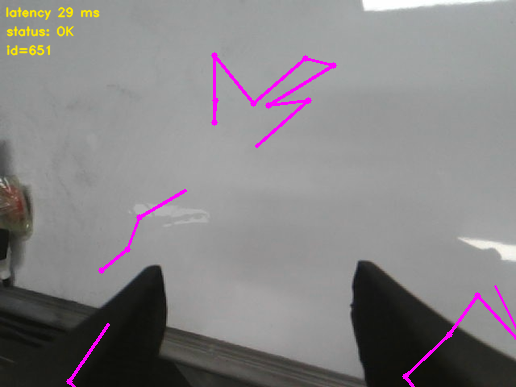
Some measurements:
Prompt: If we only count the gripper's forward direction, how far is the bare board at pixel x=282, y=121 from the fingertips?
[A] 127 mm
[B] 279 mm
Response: A

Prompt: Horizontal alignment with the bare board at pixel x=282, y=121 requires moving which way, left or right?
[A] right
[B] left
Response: A

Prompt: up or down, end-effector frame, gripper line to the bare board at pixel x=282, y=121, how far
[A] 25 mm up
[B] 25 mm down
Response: A

